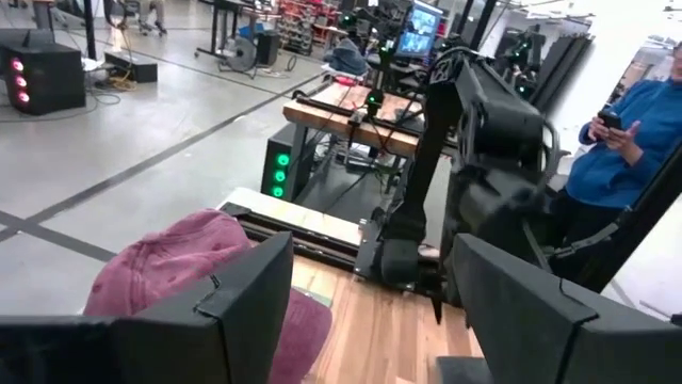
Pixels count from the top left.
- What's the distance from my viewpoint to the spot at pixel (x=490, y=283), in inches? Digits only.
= 3.3
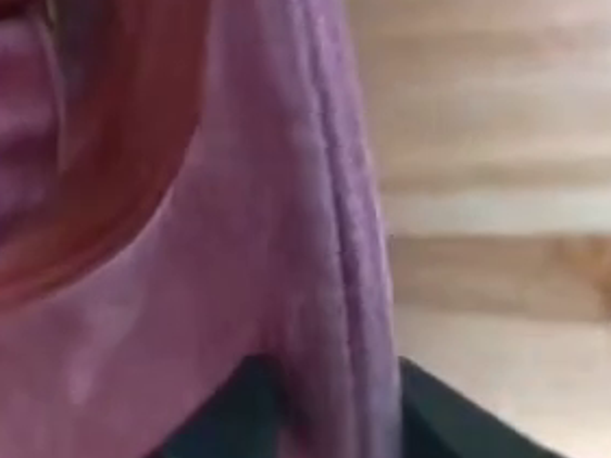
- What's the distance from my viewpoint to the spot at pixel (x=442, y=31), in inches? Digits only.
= 4.5
